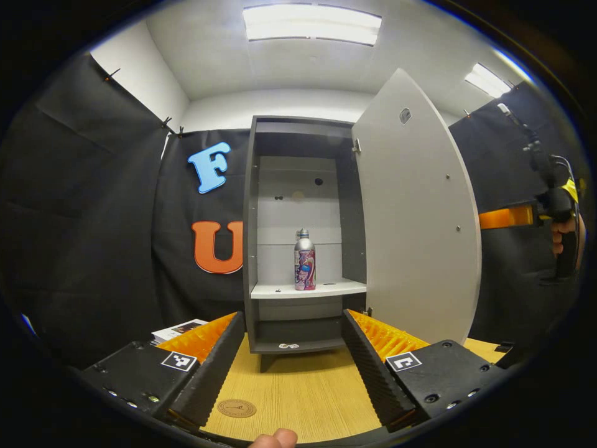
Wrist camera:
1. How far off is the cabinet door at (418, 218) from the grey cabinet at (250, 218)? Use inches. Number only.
16.5
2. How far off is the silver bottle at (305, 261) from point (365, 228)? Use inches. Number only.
8.0
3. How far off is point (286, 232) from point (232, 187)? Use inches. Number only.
18.5
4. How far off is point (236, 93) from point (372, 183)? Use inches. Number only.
82.2
